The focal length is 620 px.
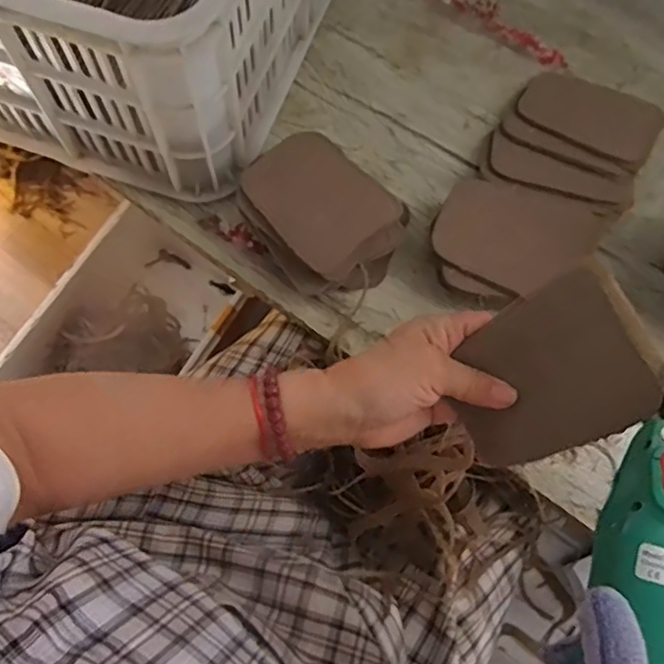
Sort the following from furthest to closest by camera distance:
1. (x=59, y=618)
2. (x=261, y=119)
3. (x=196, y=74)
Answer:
(x=261, y=119)
(x=196, y=74)
(x=59, y=618)

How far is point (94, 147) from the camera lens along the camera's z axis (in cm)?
54.4

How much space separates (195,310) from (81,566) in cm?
84.4

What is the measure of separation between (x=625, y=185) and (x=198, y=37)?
0.38m

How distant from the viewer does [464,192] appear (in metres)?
0.53

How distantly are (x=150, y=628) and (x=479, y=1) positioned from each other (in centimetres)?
65.9

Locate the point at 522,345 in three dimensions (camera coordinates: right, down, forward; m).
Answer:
(0.112, 0.008, 0.369)

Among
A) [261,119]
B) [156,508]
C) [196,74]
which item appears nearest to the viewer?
[196,74]

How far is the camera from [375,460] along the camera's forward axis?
49.2 cm

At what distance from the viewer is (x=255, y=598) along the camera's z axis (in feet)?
1.33

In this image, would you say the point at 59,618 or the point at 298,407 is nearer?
the point at 59,618

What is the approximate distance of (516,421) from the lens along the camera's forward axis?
377 mm

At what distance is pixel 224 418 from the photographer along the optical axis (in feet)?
1.20

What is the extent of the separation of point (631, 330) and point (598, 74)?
407 mm

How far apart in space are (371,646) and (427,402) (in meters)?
0.16

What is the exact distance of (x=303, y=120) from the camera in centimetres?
60.0

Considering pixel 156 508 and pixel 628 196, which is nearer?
pixel 156 508

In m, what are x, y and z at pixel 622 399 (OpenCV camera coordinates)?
(0.154, 0.036, 0.332)

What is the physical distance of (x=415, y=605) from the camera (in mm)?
482

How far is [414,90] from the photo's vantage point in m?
0.62

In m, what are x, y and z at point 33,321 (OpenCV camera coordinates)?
(-0.457, -0.016, 0.944)

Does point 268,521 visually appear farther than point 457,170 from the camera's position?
No

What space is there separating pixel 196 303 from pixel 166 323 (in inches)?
2.88
